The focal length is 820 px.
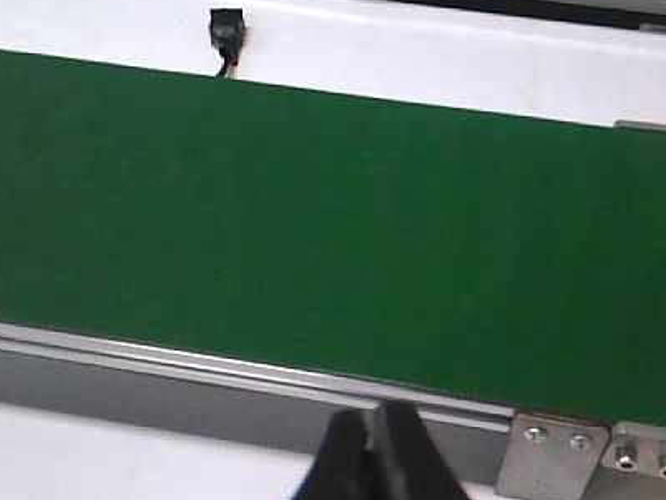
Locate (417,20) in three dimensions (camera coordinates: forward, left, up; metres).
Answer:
(0.530, -0.055, 0.149)

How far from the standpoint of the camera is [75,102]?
15.21 inches

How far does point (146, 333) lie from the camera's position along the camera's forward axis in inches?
12.09

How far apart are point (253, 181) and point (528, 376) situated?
143 mm

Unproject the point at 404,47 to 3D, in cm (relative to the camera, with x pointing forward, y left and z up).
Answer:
(51.4, -4.5, 12.8)

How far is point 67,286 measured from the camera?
32.1cm

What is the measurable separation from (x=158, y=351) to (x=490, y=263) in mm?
132

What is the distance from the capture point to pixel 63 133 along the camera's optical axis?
14.73 inches

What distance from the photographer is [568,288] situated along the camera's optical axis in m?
0.31

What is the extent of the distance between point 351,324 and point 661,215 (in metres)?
0.14

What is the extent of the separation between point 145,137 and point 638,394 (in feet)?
0.77

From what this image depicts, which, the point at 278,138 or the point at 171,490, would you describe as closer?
the point at 171,490

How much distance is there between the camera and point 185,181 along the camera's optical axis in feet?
1.16

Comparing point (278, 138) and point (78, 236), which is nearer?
point (78, 236)

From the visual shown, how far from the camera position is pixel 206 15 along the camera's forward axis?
1.771ft

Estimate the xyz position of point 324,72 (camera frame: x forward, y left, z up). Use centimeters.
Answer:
(50.2, 0.5, 10.9)

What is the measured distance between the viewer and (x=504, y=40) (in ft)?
1.69

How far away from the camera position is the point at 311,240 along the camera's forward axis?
33.2 cm

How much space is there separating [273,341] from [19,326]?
0.10m

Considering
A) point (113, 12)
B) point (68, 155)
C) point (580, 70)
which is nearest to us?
point (68, 155)

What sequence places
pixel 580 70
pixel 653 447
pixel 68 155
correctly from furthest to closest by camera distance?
1. pixel 580 70
2. pixel 68 155
3. pixel 653 447

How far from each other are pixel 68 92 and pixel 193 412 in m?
0.16

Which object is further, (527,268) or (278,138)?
(278,138)
